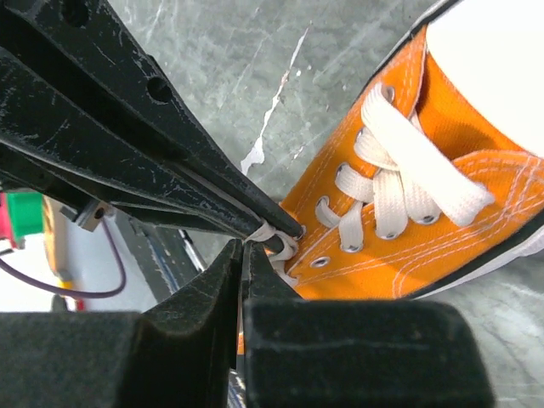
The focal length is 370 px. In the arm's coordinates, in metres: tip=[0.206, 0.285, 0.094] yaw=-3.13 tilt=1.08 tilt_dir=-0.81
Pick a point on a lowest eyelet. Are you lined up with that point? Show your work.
Lowest eyelet: pixel (323, 259)
Where the gripper would land, going straight down: (368, 220)
Error right in the image ≈ 0.015 m, after correcting for the viewing angle (in raw pixels, the point is left of the landing spot)
Error up in the image ≈ -0.007 m
Image right, in the arm's axes = (cos(yaw), sin(yaw)) = (cos(-3.13), sin(-3.13)) = (-1.000, -0.012)
Image up, in the arm's axes = (-sin(yaw), cos(yaw)) = (0.012, -1.000)
Move = error right × image right + error up × image up = 0.015 × (-1.000, -0.012) + (-0.007) × (0.012, -1.000) = (-0.015, 0.007) m
New position = tip + move = (0.206, 0.285) + (-0.015, 0.007) = (0.191, 0.292) m
Distance to move = √((-0.015)² + 0.007²) = 0.017 m
Lined up (within 0.02 m)? 0.017 < 0.02, so yes
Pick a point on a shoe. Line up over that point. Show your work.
Shoe: pixel (456, 174)
Where the gripper would land, going straight down: (368, 220)
Error right in the image ≈ 0.067 m
Error up in the image ≈ 0.033 m
Image right, in the arm's axes = (cos(yaw), sin(yaw)) = (cos(-3.13), sin(-3.13)) = (-1.000, -0.012)
Image up, in the arm's axes = (-sin(yaw), cos(yaw)) = (0.012, -1.000)
Move = error right × image right + error up × image up = 0.067 × (-1.000, -0.012) + 0.033 × (0.012, -1.000) = (-0.067, -0.034) m
New position = tip + move = (0.206, 0.285) + (-0.067, -0.034) = (0.139, 0.251) m
Distance to move = √((-0.067)² + (-0.034)²) = 0.075 m
Already lined up (within 0.02 m)? 0.075 ≥ 0.02, so no
